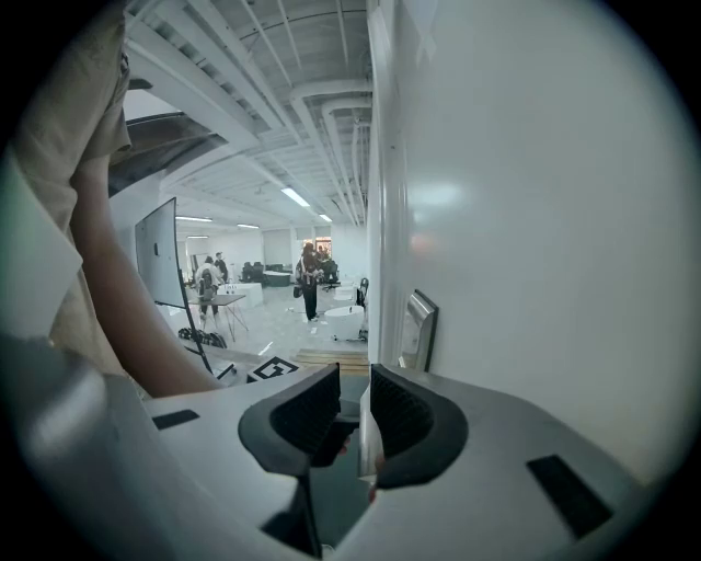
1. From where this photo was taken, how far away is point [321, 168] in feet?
7.5 ft.
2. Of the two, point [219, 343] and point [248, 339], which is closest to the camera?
Point [219, 343].
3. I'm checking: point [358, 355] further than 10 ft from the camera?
Nope.
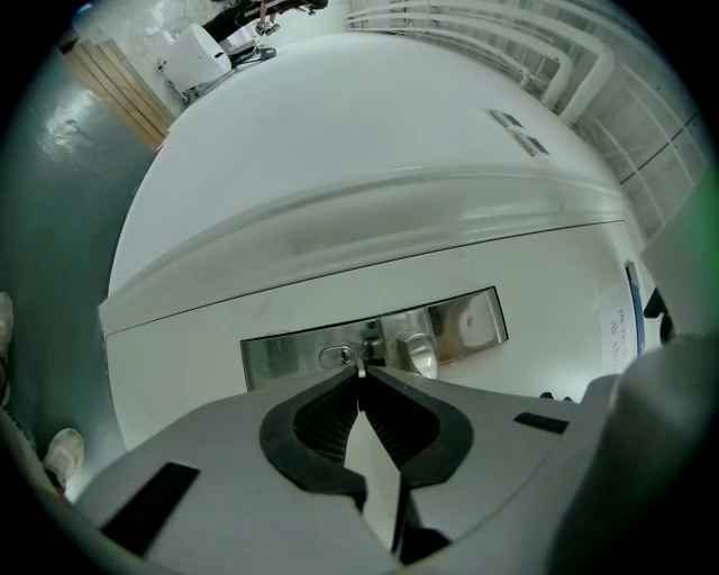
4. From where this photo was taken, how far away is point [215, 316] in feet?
0.6 ft.
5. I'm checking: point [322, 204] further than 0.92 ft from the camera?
Nope.
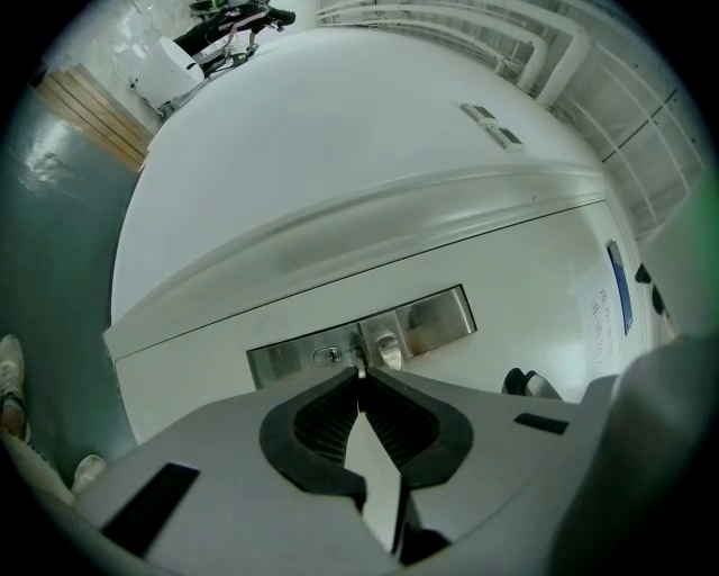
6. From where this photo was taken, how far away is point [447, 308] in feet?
0.7 ft.
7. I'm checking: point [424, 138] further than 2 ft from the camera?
Nope.
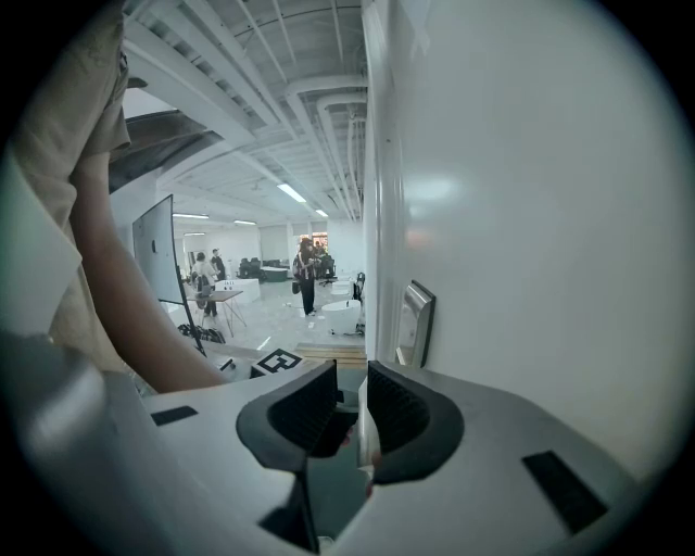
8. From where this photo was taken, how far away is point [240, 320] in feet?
10.2 ft.
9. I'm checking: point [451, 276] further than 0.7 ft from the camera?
Nope.
